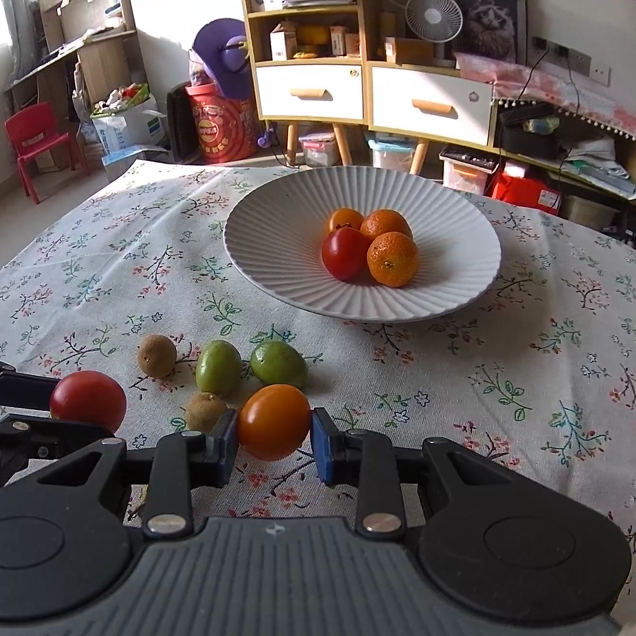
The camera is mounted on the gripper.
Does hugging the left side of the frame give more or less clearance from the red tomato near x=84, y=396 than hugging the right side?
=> less
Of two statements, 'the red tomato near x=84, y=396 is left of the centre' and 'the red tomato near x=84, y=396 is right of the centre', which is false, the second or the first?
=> the second
